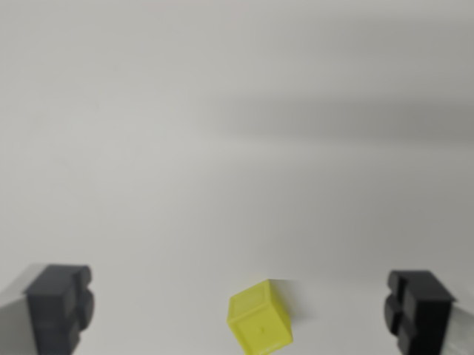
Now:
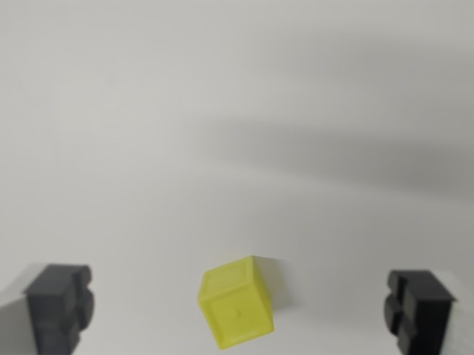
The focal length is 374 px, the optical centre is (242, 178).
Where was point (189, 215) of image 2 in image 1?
[212, 251]
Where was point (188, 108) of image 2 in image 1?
[202, 164]
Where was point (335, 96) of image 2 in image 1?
[321, 141]
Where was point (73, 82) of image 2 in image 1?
[108, 154]
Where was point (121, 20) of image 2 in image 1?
[141, 102]
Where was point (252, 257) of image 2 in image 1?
[269, 281]
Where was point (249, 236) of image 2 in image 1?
[264, 263]
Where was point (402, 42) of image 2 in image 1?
[370, 92]
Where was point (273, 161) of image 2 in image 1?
[277, 199]
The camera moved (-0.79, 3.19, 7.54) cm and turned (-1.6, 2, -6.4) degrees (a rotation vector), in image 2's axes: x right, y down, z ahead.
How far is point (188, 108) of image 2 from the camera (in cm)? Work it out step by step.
Same point in image 1: (202, 164)
Lens distortion: small
Corrected for the turn = (202, 164) rotated by (1.6, -2, 6.4) degrees = (191, 148)
Disparity in y = 148 - 108 = 40 px
Pixels from centre = 148 - 178 = -30 px
Depth = (focal length * move down - pixels from centre * move ahead) / disparity = (374 * 3.19 - (-30) * 7.54) / 40 = (1193.06 - (-226.2)) / 40 = 1419.26 / 40 = 35.5 cm
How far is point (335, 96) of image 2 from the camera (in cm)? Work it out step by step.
Same point in image 1: (321, 141)
Lens distortion: small
Corrected for the turn = (321, 141) rotated by (1.6, -2, 6.4) degrees = (312, 139)
Disparity in y = 139 - 96 = 43 px
Pixels from centre = 139 - 178 = -39 px
Depth = (focal length * move down - pixels from centre * move ahead) / disparity = (374 * 3.19 - (-39) * 7.54) / 43 = (1193.06 - (-294.06)) / 43 = 1487.12 / 43 = 34.6 cm
